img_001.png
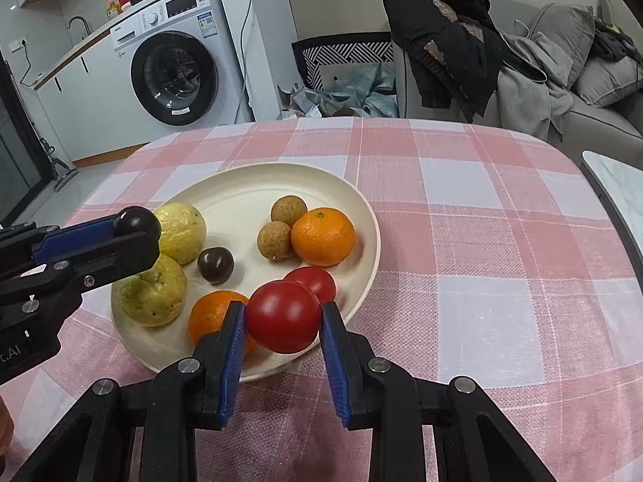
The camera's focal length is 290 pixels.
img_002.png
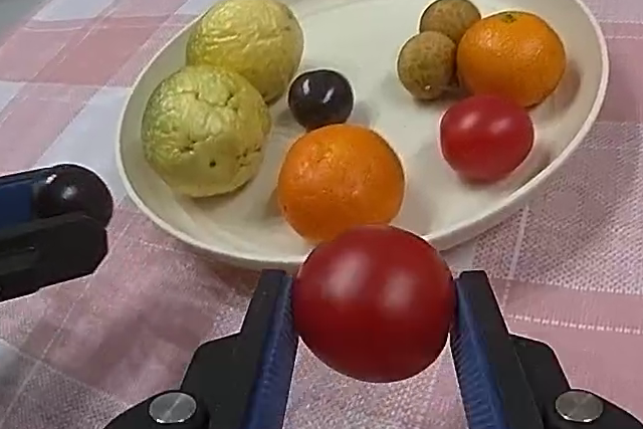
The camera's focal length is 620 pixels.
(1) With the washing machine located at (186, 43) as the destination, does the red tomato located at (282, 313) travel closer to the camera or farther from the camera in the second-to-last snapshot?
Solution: Farther
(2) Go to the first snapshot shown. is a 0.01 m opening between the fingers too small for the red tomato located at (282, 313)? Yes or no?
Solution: Yes
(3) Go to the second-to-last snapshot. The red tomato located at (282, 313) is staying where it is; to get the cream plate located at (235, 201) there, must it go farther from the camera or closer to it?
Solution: Closer
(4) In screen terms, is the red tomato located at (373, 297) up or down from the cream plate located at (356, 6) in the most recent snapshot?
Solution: Down
